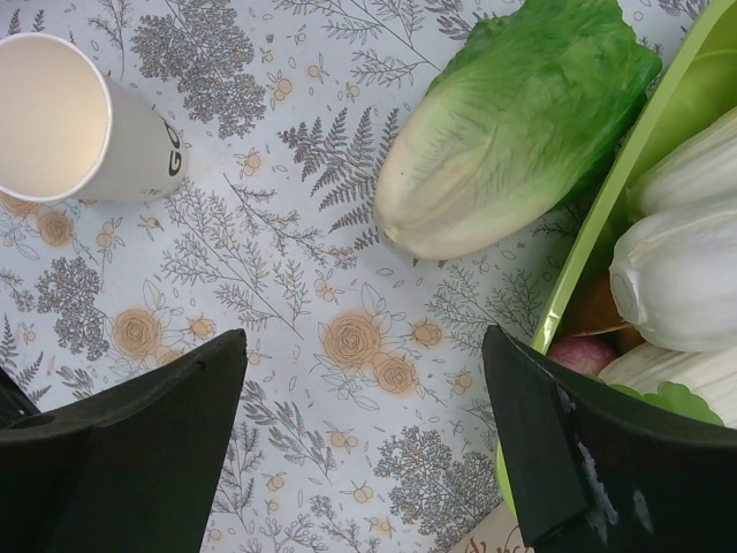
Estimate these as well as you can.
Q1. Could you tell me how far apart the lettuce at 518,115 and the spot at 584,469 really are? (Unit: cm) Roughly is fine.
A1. 19 cm

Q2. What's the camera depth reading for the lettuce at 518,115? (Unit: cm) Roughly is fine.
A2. 23 cm

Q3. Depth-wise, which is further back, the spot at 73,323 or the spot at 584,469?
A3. The spot at 73,323

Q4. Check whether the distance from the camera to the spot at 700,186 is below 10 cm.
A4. No

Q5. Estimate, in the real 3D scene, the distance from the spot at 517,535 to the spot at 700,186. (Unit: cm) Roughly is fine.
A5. 24 cm

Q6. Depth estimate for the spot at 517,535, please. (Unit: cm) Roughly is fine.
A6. 29 cm

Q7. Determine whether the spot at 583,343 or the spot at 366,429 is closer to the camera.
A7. The spot at 583,343

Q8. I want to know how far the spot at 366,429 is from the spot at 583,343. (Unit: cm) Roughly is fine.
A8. 17 cm

